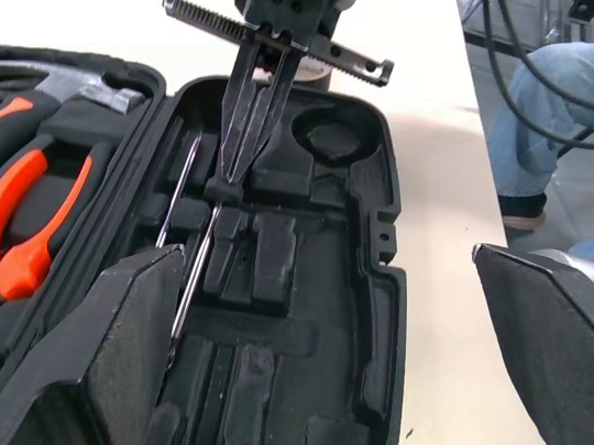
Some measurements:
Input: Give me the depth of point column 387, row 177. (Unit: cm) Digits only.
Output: 25.8
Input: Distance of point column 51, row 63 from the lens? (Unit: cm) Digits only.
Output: 29.8
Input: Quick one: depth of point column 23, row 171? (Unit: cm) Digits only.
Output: 23.0
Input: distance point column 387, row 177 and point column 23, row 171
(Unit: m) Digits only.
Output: 0.200
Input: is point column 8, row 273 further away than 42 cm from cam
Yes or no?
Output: no
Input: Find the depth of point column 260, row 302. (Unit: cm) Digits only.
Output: 20.6
